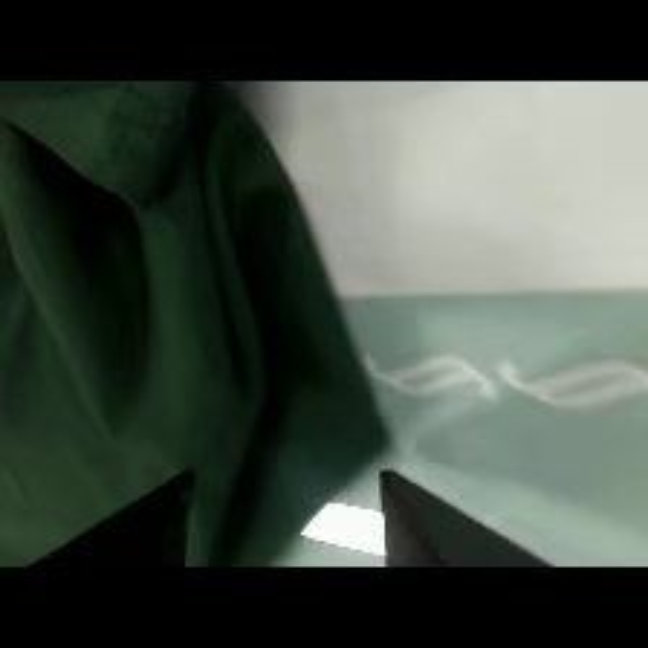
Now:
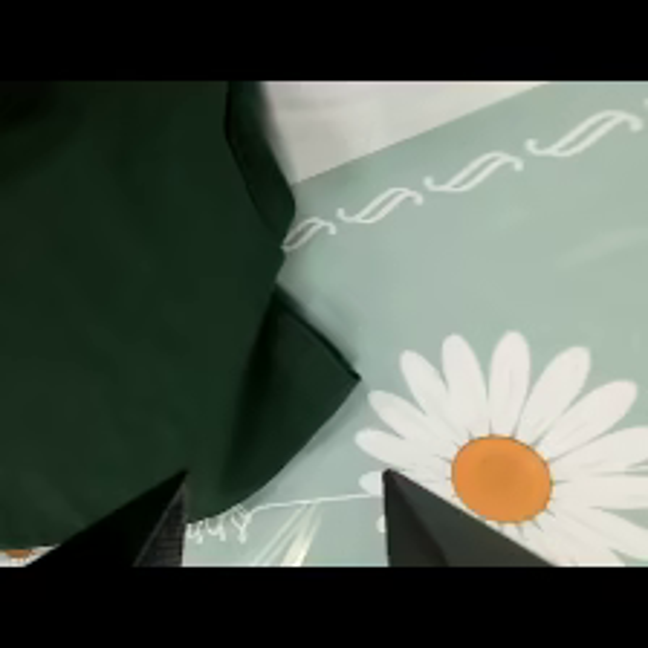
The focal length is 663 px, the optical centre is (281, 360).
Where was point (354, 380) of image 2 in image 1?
out of view
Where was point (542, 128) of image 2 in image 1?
out of view
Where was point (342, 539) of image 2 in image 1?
out of view
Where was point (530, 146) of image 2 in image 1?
out of view
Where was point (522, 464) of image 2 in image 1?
out of view
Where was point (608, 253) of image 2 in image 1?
out of view
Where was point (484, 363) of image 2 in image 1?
out of view
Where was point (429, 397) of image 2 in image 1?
out of view
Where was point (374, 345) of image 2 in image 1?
out of view
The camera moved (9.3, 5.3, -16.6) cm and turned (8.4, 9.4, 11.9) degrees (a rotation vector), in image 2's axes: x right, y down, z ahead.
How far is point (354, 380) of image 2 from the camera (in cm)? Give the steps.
Match in image 1: out of view, so can't triangulate
Estimated depth ≈ 27.4 cm
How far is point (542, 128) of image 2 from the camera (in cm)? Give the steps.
Match in image 1: out of view, so can't triangulate
Estimated depth ≈ 21.7 cm
